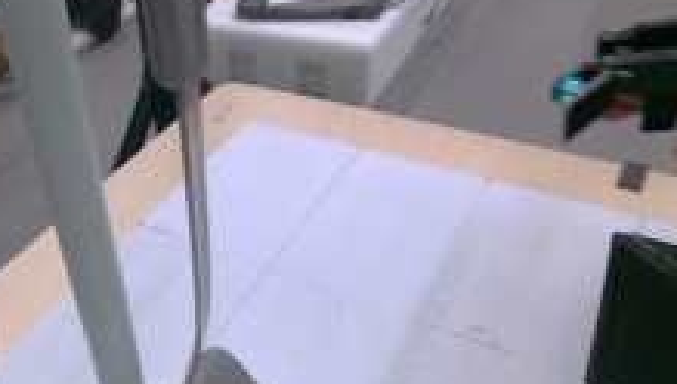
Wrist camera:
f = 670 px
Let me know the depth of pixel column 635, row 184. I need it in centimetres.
I'd estimate 67.3cm.

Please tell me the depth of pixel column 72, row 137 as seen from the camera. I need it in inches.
I'd say 7.5in.

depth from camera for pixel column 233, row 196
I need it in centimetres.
The camera is 61.7cm from pixel column 233, row 196.

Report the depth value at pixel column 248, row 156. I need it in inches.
I'd say 26.4in.

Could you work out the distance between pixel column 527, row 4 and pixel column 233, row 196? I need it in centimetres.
They're about 226.3cm apart.

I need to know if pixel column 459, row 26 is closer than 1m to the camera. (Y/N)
N

